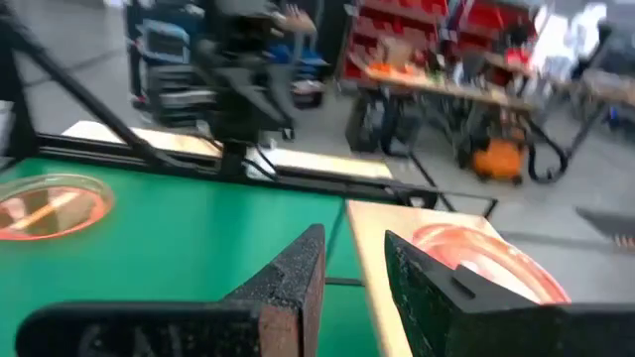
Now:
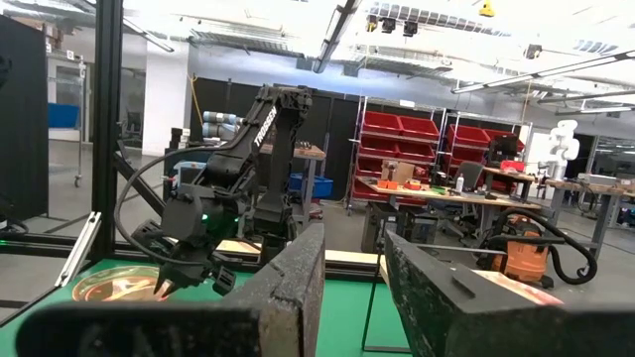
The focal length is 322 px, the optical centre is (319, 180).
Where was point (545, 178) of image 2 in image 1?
[548, 76]
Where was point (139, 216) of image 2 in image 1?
[107, 84]
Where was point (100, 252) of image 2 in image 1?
[22, 148]
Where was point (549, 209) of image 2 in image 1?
[541, 112]
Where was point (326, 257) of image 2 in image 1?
[296, 163]
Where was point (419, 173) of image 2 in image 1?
[416, 57]
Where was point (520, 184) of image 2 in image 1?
[521, 78]
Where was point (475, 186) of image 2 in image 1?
[473, 77]
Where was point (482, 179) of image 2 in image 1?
[482, 71]
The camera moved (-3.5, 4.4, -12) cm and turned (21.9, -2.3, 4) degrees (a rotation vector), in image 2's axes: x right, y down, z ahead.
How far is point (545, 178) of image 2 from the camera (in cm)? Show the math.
Match in image 1: (548, 76)
Lens distortion: small
Corrected for the turn = (548, 76) rotated by (-21.9, 2.3, -4) degrees = (551, 186)
Disparity in y = 186 − 178 = 8 px, too small to triangulate
Estimated depth ≈ 303.1 cm
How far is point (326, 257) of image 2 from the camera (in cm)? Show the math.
Match in image 1: (296, 163)
Lens distortion: small
Corrected for the turn = (296, 163) rotated by (-21.9, 2.3, -4) degrees = (312, 291)
Disparity in y = 291 − 257 = 34 px
Pixels from centre = 291 − 180 = 111 px
Depth = (focal length × move down − pixels from centre × move ahead) ÷ disparity = (322 × 4.4 − 111 × (-12)) ÷ 34 = (1416.8 − (-1332)) ÷ 34 = 2748.8 ÷ 34 = 80.8 cm
